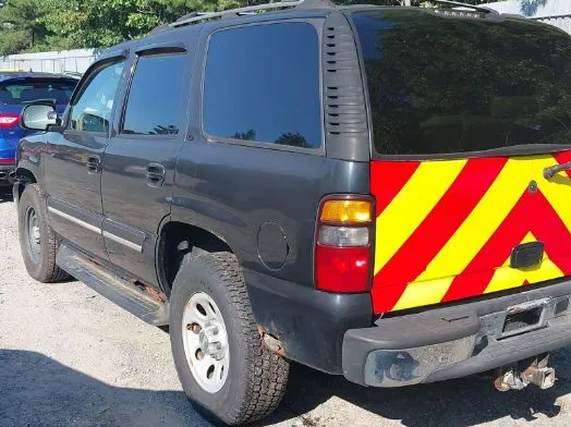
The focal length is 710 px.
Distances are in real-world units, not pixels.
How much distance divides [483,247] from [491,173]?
323 millimetres

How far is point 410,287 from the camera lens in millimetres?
2929

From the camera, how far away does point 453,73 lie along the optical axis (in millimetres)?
3121

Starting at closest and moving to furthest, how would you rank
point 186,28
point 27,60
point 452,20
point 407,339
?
point 407,339 → point 452,20 → point 186,28 → point 27,60

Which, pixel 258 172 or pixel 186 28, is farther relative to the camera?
pixel 186 28

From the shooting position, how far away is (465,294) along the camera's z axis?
10.1 feet

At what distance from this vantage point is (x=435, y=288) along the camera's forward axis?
299cm

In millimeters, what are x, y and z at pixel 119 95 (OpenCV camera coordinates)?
(-1060, -753, 4540)

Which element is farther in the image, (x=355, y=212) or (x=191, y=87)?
(x=191, y=87)

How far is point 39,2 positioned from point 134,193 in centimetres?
4123

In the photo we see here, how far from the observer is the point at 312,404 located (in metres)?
3.83

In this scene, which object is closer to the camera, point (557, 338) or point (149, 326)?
point (557, 338)

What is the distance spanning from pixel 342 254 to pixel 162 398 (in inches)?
66.7

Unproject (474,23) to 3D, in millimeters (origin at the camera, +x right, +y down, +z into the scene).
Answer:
(898, -903, 3412)

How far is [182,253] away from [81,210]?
1.23 metres

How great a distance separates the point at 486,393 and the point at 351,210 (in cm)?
178

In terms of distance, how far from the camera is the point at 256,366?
10.6 ft

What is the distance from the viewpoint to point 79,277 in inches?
195

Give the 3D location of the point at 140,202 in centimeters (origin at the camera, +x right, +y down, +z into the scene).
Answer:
(-83, -6, 403)

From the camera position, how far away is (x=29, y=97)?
8.81 m

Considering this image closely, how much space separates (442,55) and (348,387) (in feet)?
6.34

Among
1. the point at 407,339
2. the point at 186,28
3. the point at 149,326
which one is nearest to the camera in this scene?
the point at 407,339

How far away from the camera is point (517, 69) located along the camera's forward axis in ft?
10.9
